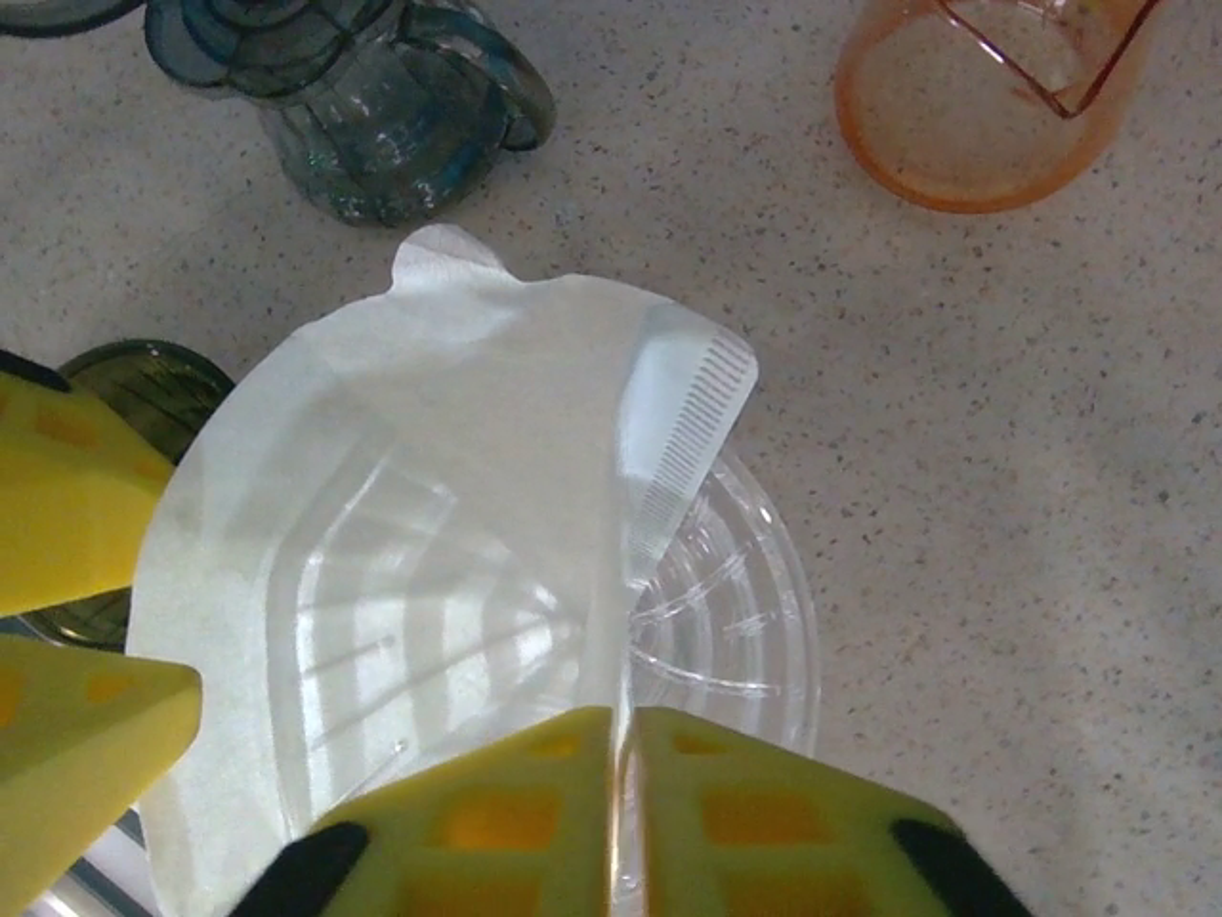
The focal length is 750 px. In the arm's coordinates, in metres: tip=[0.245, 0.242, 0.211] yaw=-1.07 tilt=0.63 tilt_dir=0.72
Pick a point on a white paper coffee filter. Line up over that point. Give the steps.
White paper coffee filter: at (421, 516)
Going straight down, the gripper lands at: (707, 635)
Error right in the picture ≈ -0.049 m
Error up in the picture ≈ 0.034 m
Picture right, in the arm's axes = (cos(yaw), sin(yaw)) = (cos(-1.07), sin(-1.07)) = (0.480, -0.877)
Picture up, in the arm's axes = (-sin(yaw), cos(yaw)) = (0.877, 0.480)
Move = error right * picture right + error up * picture up = -0.049 * (0.480, -0.877) + 0.034 * (0.877, 0.480) = (0.006, 0.059) m
Goal = tip + move = (0.245, 0.242) + (0.006, 0.059) = (0.251, 0.301) m
Length of the move = sqrt(0.006^2 + 0.059^2) = 0.059 m
Lined up before moving (within 0.02 m)? 0.059 >= 0.02, so no
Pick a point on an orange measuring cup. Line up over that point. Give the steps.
Orange measuring cup: at (984, 96)
Going straight down, the gripper lands at: (707, 635)
Error right in the picture ≈ 0.117 m
Error up in the picture ≈ 0.209 m
Picture right, in the arm's axes = (cos(yaw), sin(yaw)) = (cos(-1.07), sin(-1.07)) = (0.480, -0.877)
Picture up, in the arm's axes = (-sin(yaw), cos(yaw)) = (0.877, 0.480)
Move = error right * picture right + error up * picture up = 0.117 * (0.480, -0.877) + 0.209 * (0.877, 0.480) = (0.239, -0.002) m
Goal = tip + move = (0.245, 0.242) + (0.239, -0.002) = (0.484, 0.240) m
Length of the move = sqrt(0.239^2 + (-0.002)^2) = 0.239 m
Lined up before moving (within 0.02 m)? 0.239 >= 0.02, so no
